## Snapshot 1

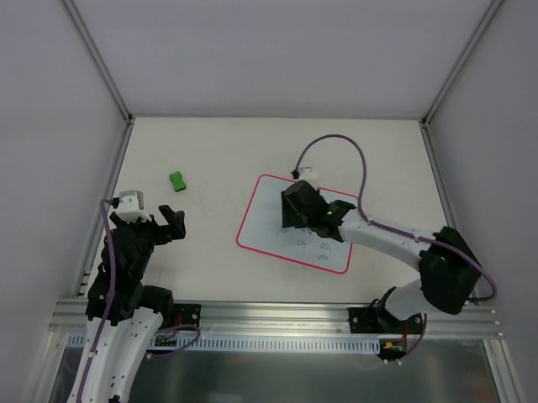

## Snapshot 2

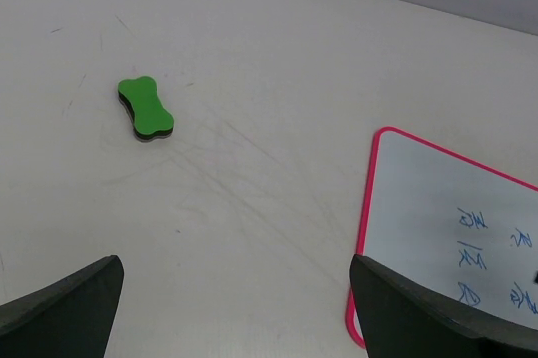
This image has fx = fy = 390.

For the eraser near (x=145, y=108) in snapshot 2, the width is 3.6 cm.
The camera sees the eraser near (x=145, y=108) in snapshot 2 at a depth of 40.7 cm.
